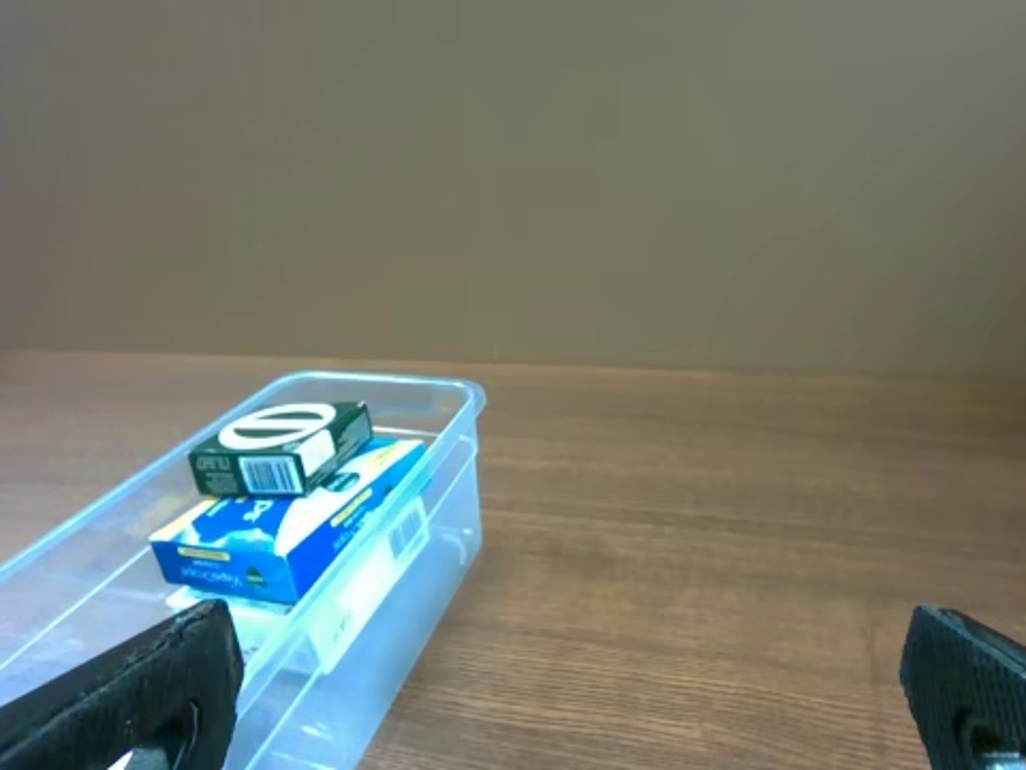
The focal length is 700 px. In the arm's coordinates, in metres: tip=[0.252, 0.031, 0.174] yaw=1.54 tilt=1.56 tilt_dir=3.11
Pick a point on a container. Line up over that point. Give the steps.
Container: pixel (75, 595)
Spot straight below the gripper: below the image
Error right in the image ~ -0.222 m
Error up in the image ~ 0.151 m
Image right, in the arm's axes = (cos(yaw), sin(yaw)) = (cos(1.54), sin(1.54)) = (0.031, 1.000)
Image up, in the arm's axes = (-sin(yaw), cos(yaw)) = (-1.000, 0.031)
Move = error right * image right + error up * image up = -0.222 * (0.031, 1.000) + 0.151 * (-1.000, 0.031) = (-0.158, -0.217) m
Goal = tip + move = (0.252, 0.031) + (-0.158, -0.217) = (0.094, -0.186) m
Distance to move = sqrt((-0.158)**2 + (-0.217)**2) = 0.268 m
Lined up already (within 0.02 m)? 0.268 >= 0.02, so no
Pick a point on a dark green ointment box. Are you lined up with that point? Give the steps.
Dark green ointment box: pixel (281, 448)
Spot straight below the gripper: below the image
Error right in the image ~ -0.153 m
Error up in the image ~ 0.215 m
Image right, in the arm's axes = (cos(yaw), sin(yaw)) = (cos(1.54), sin(1.54)) = (0.031, 1.000)
Image up, in the arm's axes = (-sin(yaw), cos(yaw)) = (-1.000, 0.031)
Move = error right * image right + error up * image up = -0.153 * (0.031, 1.000) + 0.215 * (-1.000, 0.031) = (-0.220, -0.146) m
Goal = tip + move = (0.252, 0.031) + (-0.220, -0.146) = (0.032, -0.115) m
Distance to move = sqrt((-0.220)**2 + (-0.146)**2) = 0.264 m
Lined up (within 0.02 m)? 0.264 >= 0.02, so no
